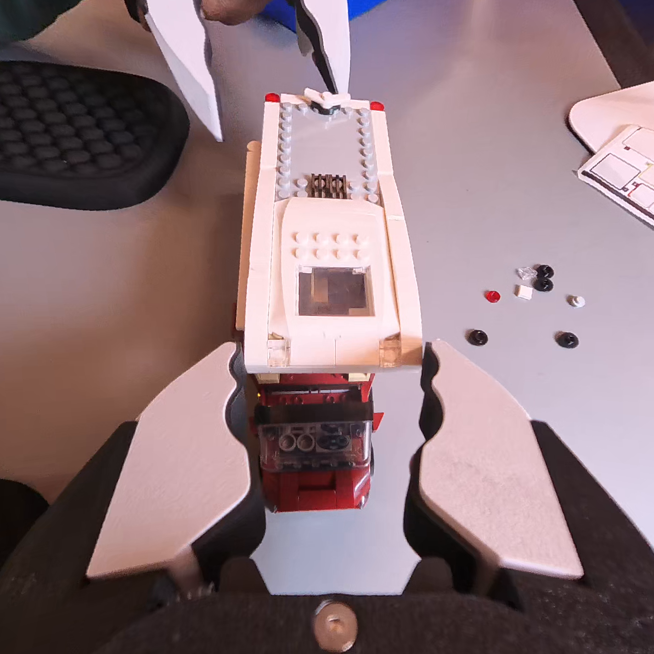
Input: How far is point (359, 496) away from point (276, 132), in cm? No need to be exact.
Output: Estimated: 18 centimeters.
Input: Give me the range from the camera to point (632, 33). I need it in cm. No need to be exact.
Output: That's 39 centimeters.
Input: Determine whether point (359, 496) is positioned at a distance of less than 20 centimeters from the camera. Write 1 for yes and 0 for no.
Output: 1
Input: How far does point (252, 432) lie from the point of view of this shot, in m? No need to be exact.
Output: 0.20 meters from the camera.
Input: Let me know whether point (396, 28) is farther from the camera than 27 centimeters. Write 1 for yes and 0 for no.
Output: 1
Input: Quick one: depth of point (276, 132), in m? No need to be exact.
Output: Somewhere near 0.20 meters.
